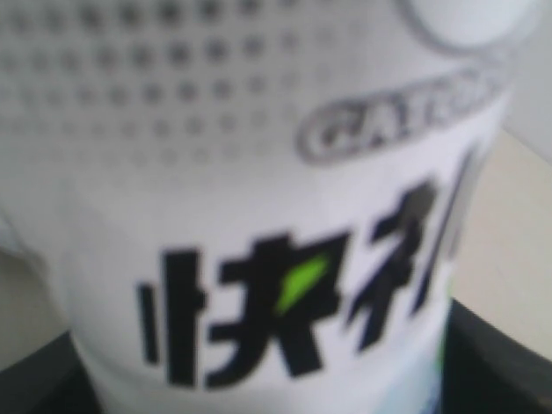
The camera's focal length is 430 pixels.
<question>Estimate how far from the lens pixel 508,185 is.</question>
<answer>approximately 262 mm</answer>
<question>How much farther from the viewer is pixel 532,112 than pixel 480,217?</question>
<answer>approximately 52 mm</answer>
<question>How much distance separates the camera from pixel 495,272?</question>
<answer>approximately 212 mm</answer>
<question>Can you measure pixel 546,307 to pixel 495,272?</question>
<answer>approximately 26 mm</answer>
